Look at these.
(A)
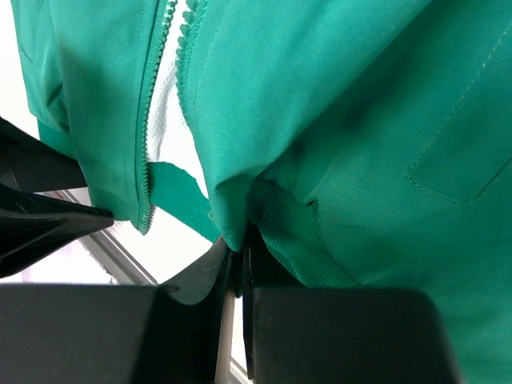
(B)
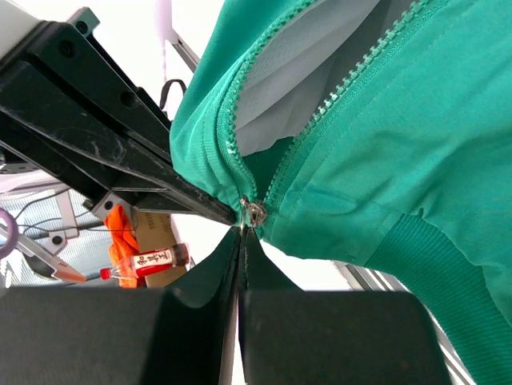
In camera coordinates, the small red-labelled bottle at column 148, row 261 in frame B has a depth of 84.1 cm.
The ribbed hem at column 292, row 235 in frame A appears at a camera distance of 13.9 cm.
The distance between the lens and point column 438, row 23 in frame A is 9.0 cm.
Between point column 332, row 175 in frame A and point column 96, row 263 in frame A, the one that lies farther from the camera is point column 96, row 263 in frame A.
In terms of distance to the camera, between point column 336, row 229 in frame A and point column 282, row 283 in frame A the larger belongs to point column 336, row 229 in frame A.
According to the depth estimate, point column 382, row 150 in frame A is 11.1 cm from the camera.
